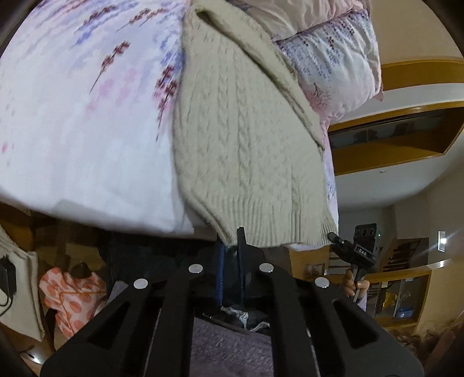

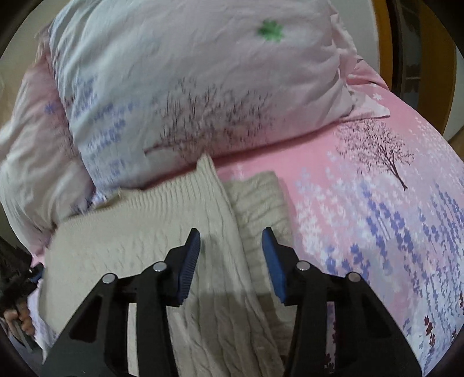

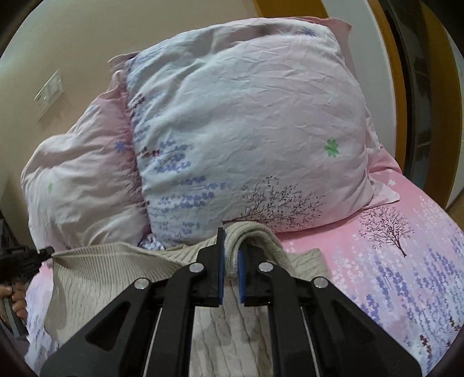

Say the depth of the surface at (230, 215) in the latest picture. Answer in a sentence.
From the lens, the surface at (230, 215) in the latest picture is about 0.240 m away.
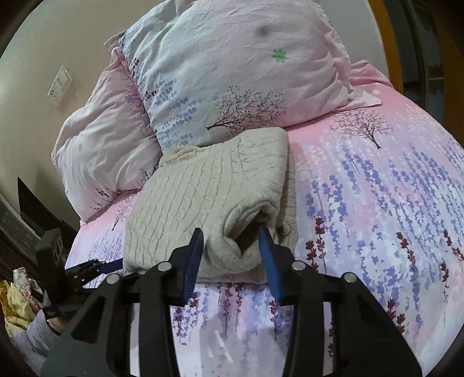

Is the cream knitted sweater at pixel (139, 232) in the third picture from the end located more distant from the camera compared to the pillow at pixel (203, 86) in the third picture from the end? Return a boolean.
True
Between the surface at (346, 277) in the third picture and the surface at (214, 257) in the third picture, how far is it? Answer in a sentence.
The real-world distance between the surface at (214, 257) in the third picture and the surface at (346, 277) in the third picture is approximately 0.191 m.
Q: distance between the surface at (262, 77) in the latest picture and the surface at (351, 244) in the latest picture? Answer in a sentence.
Between the surface at (262, 77) in the latest picture and the surface at (351, 244) in the latest picture, the distance is 0.253 m.
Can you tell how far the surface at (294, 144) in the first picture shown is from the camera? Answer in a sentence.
The surface at (294, 144) in the first picture shown appears at a camera distance of 0.299 m.
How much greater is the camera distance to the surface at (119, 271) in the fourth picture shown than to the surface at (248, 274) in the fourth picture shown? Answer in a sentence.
Taking the surface at (248, 274) in the fourth picture shown as the reference, the surface at (119, 271) in the fourth picture shown is farther away by 0.088 m.
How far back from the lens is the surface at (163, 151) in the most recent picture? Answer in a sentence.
Along the camera's viewing axis, the surface at (163, 151) in the most recent picture is 0.376 m out.
